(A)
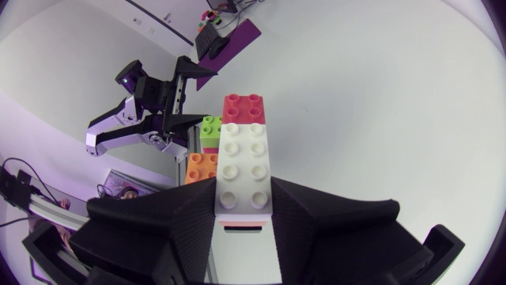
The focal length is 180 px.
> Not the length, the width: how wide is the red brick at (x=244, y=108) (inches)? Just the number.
1.2
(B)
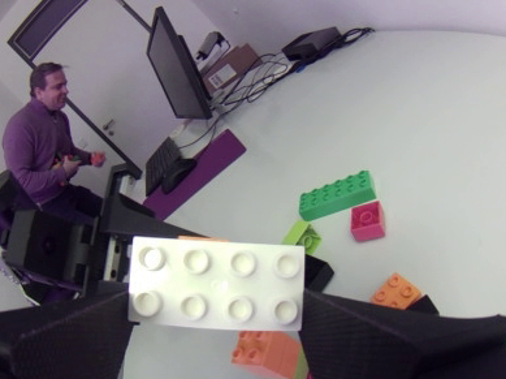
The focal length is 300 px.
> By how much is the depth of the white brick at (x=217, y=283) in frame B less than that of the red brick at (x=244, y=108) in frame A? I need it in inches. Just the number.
1.0
